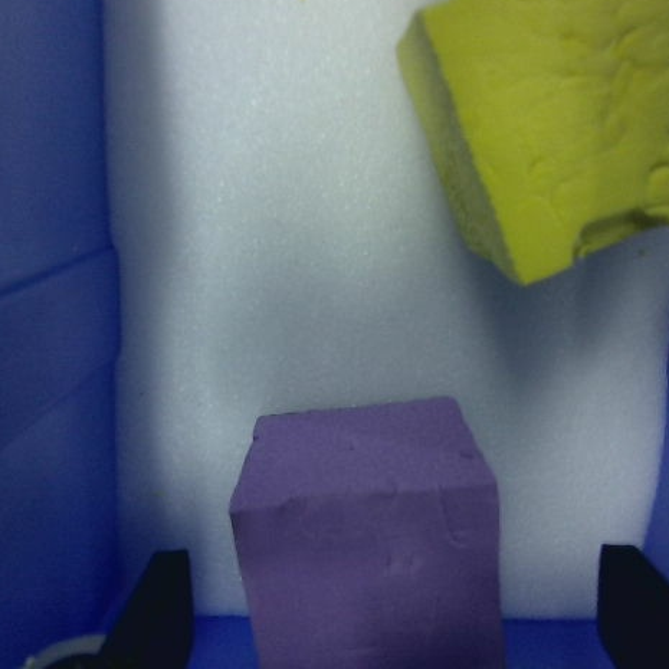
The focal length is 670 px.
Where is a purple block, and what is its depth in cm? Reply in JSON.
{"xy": [371, 540], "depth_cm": 15.0}
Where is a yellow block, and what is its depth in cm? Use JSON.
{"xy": [592, 115], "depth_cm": 12.8}
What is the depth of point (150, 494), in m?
0.205
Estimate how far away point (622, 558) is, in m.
0.131
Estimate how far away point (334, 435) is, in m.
0.181
